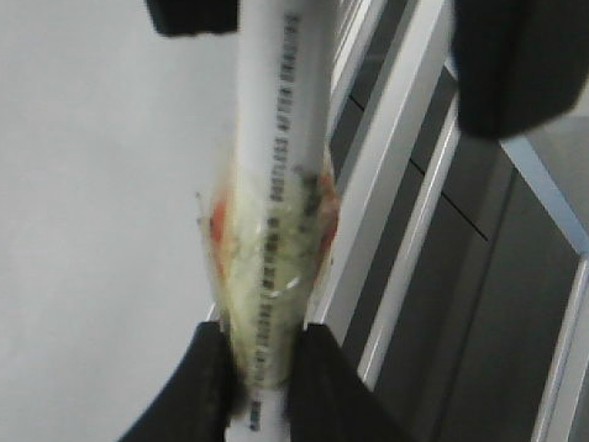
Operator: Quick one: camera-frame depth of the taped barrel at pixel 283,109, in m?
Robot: 0.083m or so.
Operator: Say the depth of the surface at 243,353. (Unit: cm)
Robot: Looks like 10.7cm.
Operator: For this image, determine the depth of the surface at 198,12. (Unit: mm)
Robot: About 86mm from the camera.
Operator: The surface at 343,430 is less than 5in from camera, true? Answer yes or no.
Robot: Yes.
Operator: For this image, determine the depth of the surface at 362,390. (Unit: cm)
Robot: It's 9.1cm away.
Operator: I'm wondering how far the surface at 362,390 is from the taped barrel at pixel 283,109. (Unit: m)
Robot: 0.042m
